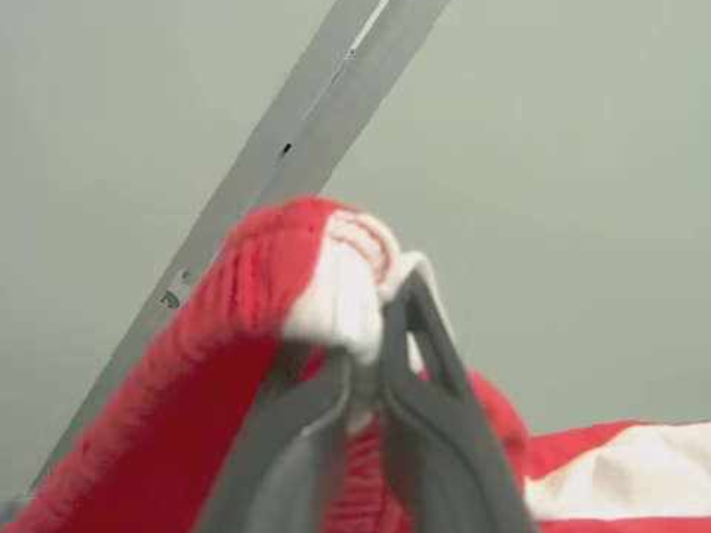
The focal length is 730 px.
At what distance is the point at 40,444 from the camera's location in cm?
59.5

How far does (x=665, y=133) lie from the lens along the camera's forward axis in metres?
0.64

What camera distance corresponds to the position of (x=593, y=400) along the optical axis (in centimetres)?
80.8

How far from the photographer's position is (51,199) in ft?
1.62

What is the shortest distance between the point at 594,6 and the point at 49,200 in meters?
0.42

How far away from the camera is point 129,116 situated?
0.48 metres

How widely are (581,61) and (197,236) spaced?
0.33 metres

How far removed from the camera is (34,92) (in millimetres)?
452

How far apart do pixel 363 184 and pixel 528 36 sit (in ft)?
0.54

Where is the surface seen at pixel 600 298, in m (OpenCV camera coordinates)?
(0.243, 0.031, 0.725)

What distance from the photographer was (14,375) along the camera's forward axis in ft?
1.81

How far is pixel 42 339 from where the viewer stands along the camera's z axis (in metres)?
0.55

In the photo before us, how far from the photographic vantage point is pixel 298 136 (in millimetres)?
535

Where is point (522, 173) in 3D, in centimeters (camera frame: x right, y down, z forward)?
(14.0, -7.8, 61.2)

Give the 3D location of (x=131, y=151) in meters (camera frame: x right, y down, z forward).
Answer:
(-0.155, -0.080, 0.495)
